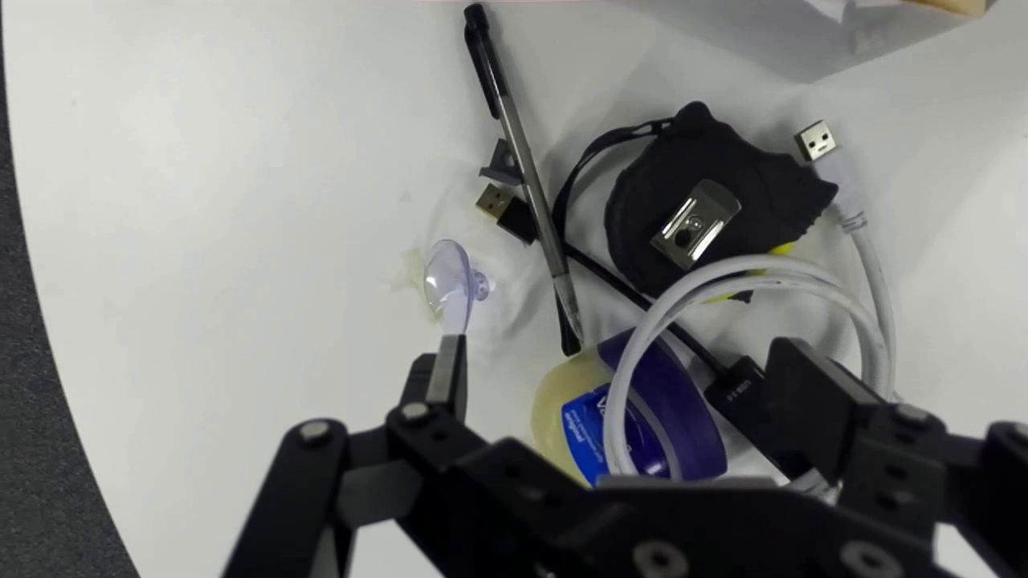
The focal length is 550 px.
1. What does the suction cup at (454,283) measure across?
I'd say 0.028 meters.
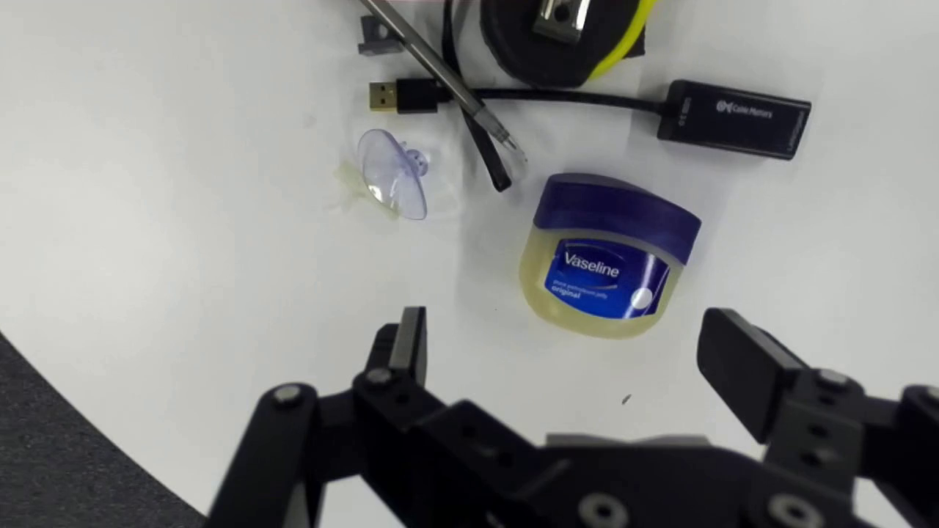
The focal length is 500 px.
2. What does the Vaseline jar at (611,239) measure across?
I'd say 0.068 meters.
